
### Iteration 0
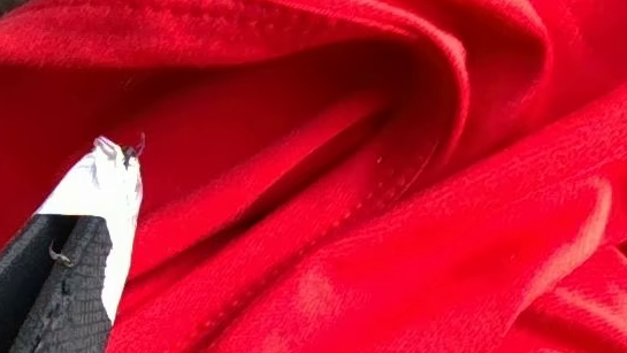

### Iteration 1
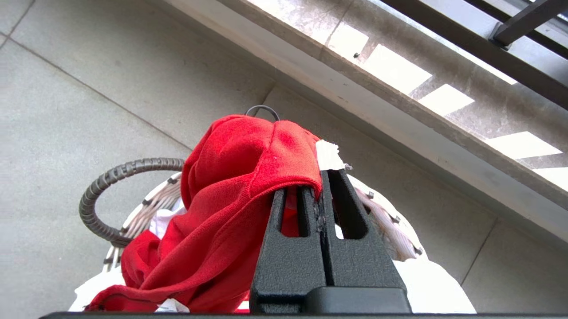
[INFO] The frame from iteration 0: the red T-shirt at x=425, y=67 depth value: 124 mm
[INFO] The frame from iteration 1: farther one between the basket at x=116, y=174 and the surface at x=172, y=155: the surface at x=172, y=155
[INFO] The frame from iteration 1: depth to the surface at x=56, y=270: 642 mm
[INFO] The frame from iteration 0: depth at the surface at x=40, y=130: 123 mm
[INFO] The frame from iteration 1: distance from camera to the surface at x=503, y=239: 646 mm
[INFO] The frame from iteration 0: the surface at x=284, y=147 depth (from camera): 121 mm
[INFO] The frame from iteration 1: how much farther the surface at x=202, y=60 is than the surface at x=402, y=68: 286 mm
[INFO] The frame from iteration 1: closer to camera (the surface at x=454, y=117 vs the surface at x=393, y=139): the surface at x=454, y=117
